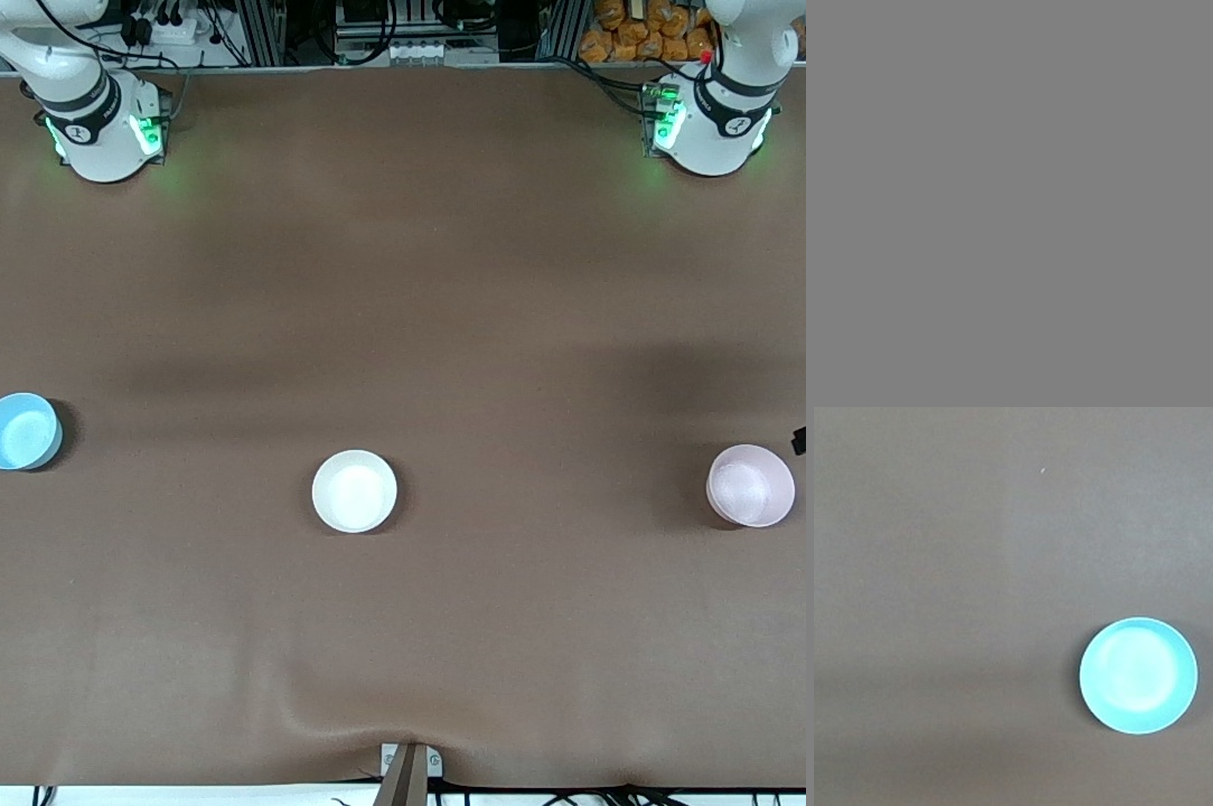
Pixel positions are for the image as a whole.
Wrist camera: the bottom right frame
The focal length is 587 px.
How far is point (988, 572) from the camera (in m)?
0.630
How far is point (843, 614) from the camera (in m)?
0.636
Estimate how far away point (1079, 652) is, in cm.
63.8
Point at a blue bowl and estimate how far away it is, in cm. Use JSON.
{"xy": [1138, 675], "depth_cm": 63.5}
